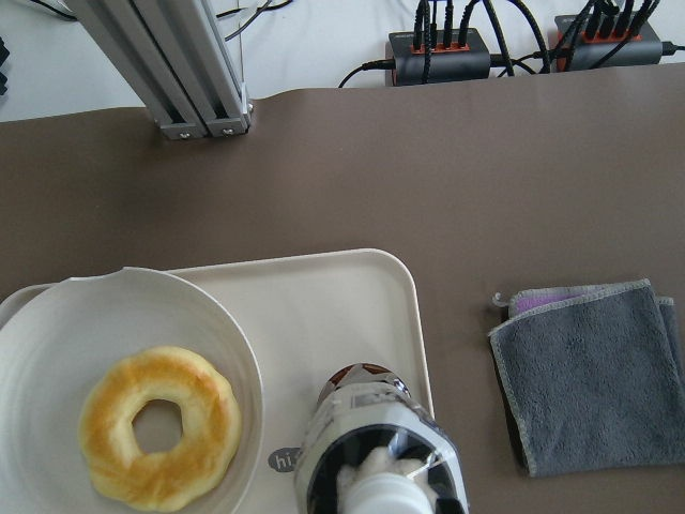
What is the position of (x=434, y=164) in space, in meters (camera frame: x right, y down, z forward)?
(0.071, -0.071, 0.388)

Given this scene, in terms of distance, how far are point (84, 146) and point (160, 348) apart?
17.8 cm

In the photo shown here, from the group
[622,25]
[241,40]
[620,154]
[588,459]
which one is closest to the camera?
[588,459]

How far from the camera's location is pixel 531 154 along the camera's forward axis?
0.389 metres

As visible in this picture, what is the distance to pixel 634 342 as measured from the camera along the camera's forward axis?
0.354 meters

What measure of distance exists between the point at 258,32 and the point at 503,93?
275 mm

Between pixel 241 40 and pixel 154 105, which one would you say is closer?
pixel 154 105

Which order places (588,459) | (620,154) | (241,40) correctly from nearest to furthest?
(588,459) → (620,154) → (241,40)

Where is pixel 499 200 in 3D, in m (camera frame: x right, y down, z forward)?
(0.120, -0.042, 0.382)

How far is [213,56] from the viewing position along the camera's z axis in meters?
0.295

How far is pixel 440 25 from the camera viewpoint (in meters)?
0.485

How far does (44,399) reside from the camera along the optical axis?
13.73 inches

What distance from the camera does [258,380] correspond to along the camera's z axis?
1.084 feet

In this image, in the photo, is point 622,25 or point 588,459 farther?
point 622,25

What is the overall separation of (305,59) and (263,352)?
1.051 ft

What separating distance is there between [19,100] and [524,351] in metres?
0.544

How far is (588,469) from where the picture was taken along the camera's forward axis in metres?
0.338

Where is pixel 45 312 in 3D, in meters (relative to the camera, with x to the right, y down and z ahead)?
(-0.208, 0.039, 0.344)

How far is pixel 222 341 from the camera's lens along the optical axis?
0.349 meters

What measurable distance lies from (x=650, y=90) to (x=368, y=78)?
9.95 inches

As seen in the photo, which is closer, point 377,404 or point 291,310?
point 377,404

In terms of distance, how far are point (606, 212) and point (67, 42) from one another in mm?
553

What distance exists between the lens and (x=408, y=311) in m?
0.363
